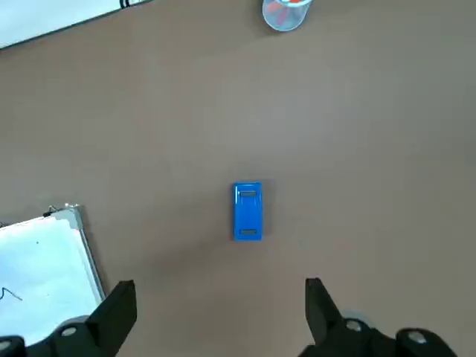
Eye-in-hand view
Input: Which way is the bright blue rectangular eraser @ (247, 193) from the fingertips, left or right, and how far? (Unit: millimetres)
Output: Best guess: 22 mm right.
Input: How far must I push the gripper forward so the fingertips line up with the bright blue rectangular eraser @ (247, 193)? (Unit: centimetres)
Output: About 36.7 cm along the axis.
